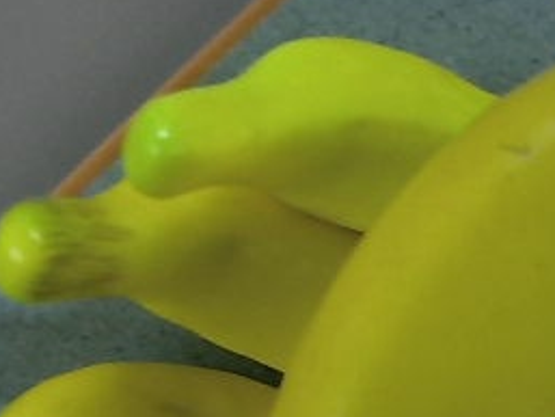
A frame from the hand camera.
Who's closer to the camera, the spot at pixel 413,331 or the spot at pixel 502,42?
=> spot at pixel 413,331
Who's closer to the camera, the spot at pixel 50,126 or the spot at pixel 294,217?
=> spot at pixel 294,217
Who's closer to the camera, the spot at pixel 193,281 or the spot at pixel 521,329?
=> spot at pixel 521,329
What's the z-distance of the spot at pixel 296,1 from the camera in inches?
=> 8.6
